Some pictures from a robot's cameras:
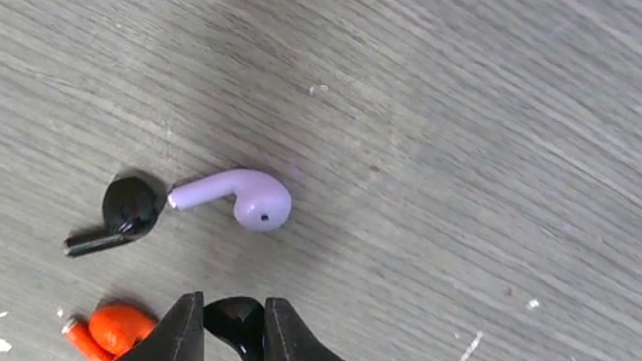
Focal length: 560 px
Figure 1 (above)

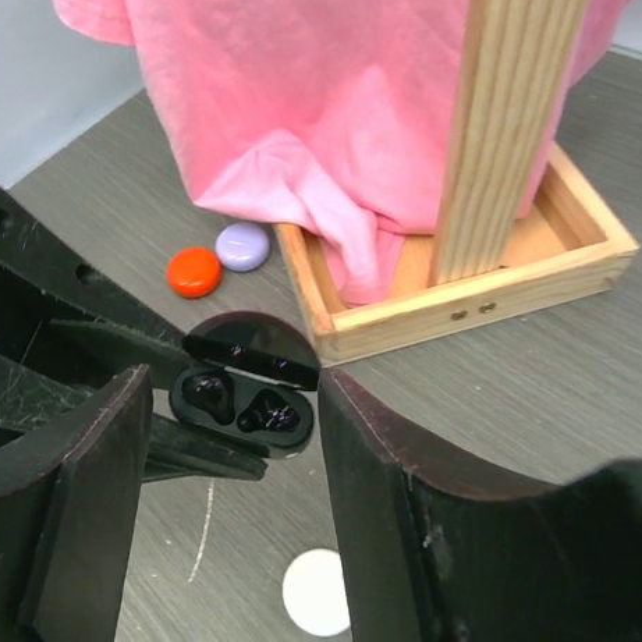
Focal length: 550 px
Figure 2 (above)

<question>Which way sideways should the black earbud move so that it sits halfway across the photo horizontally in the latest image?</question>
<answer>Right.</answer>
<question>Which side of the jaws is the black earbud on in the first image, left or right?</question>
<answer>Left.</answer>
